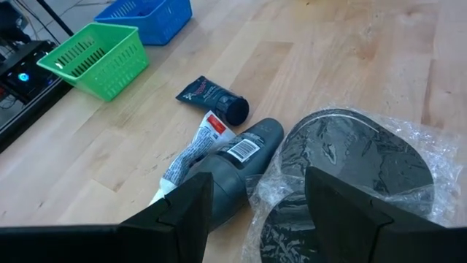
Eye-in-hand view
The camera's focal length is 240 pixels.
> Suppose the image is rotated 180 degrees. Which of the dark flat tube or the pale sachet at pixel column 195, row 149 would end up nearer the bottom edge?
The dark flat tube.
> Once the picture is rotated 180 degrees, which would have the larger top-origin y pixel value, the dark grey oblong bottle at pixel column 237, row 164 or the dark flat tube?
The dark flat tube.
